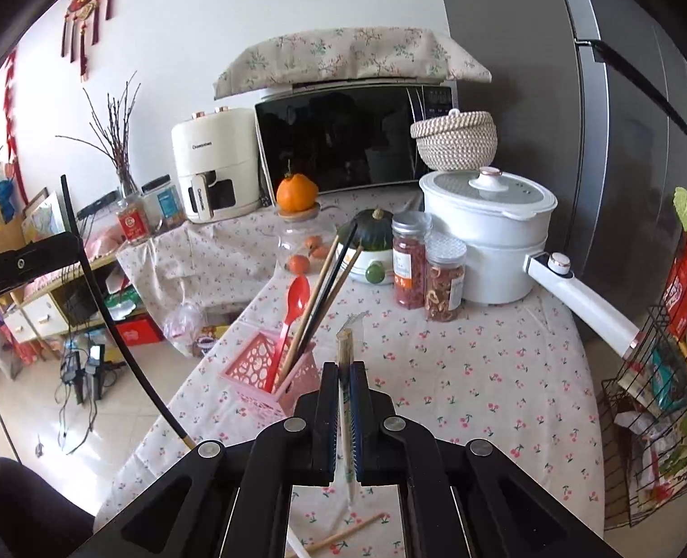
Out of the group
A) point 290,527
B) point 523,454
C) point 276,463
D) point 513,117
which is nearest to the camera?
point 276,463

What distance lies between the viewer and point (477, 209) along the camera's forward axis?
0.330m

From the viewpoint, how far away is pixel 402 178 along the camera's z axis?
0.633 metres

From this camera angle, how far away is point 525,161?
0.547 metres

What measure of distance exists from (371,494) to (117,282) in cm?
102.4

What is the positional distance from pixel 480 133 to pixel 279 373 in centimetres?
48.9

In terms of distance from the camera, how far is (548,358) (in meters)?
0.310

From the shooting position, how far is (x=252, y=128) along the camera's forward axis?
0.628 m

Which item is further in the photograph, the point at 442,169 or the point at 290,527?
the point at 442,169

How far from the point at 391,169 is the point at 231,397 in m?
0.575

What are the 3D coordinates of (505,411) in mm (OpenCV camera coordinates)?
(197, 156, 266)

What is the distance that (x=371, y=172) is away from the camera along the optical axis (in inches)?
24.38

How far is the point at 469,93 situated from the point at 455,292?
0.729 m

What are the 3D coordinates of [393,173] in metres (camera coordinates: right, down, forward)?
(0.117, -0.253, 0.625)

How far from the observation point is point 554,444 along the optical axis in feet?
0.682

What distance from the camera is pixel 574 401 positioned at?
24.2cm

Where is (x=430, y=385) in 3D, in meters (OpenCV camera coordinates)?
(0.111, 0.133, 0.321)

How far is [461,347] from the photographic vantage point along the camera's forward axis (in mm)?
363

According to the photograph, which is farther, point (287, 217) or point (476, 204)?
point (287, 217)

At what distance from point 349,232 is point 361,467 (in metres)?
0.465

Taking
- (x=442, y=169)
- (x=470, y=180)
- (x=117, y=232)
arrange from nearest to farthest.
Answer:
(x=470, y=180)
(x=442, y=169)
(x=117, y=232)

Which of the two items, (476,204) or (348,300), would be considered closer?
(476,204)

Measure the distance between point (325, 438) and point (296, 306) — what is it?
209 mm
